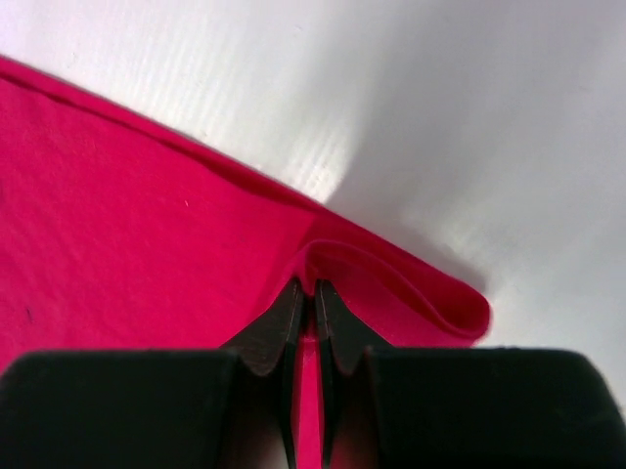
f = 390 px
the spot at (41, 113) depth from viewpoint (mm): 168
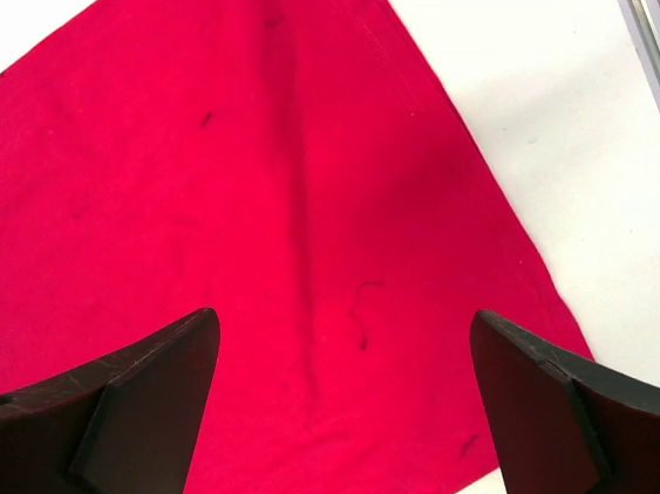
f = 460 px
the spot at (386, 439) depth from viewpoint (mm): 345
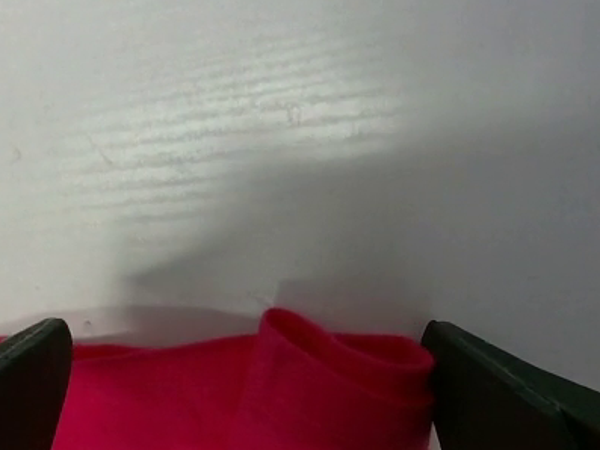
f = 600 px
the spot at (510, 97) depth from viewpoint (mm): 137
